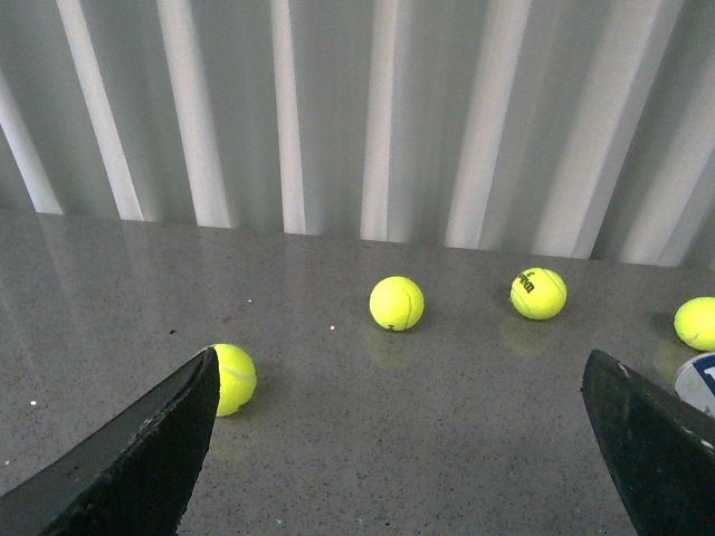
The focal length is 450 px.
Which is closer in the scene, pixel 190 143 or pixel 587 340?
pixel 587 340

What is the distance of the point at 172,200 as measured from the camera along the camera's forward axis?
0.787 meters

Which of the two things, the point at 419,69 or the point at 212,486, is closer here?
the point at 212,486

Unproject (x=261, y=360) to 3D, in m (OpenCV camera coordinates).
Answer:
(-0.105, 0.095, 0.495)

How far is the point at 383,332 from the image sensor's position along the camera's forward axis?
1.811 feet

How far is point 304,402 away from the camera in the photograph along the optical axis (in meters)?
0.446

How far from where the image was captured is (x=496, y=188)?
2.281 feet

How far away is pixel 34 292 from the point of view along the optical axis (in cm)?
58.3

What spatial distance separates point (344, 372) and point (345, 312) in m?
0.113

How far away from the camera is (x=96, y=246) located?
0.697m

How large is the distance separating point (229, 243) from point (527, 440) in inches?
20.57

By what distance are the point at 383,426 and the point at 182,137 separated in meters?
0.542

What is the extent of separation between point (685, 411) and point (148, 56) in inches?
29.84

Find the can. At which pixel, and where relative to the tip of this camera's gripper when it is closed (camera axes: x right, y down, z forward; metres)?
(699, 382), offset (0.321, 0.083, 0.324)

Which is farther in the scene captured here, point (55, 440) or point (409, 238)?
point (409, 238)

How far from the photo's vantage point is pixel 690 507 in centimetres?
7.2

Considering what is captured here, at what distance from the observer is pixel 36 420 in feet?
1.341

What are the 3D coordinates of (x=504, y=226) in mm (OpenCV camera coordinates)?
(244, -80, 736)
